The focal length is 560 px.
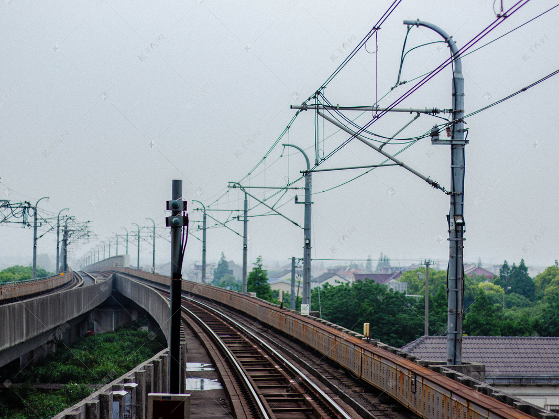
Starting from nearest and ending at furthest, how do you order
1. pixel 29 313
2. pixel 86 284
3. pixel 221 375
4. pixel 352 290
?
pixel 221 375
pixel 29 313
pixel 86 284
pixel 352 290

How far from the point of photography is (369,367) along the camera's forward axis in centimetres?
1531

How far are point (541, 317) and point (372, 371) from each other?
61226 mm

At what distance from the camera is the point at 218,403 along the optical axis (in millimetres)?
14867

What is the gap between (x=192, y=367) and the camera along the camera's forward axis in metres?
19.3

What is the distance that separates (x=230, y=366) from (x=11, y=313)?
9.28m

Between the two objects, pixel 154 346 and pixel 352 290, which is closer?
pixel 154 346

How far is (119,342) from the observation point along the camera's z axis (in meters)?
45.0

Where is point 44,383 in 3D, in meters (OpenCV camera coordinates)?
(-13.22, 9.76, 31.26)

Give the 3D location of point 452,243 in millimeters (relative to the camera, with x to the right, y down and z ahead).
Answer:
(3926, 778, 12688)

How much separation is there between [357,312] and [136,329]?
2704cm

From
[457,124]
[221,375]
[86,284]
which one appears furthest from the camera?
[86,284]

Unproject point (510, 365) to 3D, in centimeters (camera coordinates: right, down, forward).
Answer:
(1101, 745, 2680)

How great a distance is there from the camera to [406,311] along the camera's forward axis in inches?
2713

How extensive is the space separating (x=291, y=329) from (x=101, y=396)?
660 inches

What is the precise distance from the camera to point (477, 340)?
30.3 meters

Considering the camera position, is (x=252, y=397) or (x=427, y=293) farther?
(x=427, y=293)

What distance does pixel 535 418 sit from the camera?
8735mm

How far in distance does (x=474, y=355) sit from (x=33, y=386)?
2320cm

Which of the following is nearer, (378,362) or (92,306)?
(378,362)

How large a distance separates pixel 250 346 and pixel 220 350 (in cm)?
151

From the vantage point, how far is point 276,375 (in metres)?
18.0

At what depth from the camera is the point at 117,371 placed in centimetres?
3191
